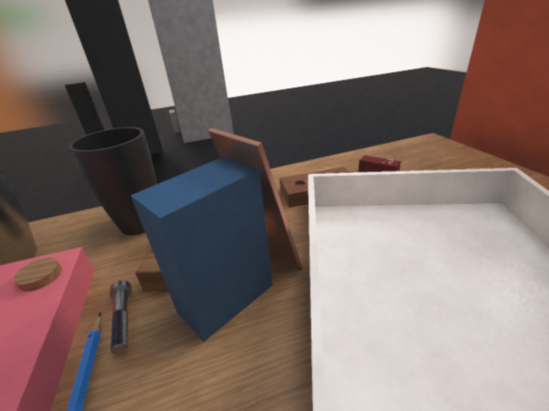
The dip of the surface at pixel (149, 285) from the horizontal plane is 90°.
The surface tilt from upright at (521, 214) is 0°.
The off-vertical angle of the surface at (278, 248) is 14°.
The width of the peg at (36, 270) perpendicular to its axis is 3.4 cm.
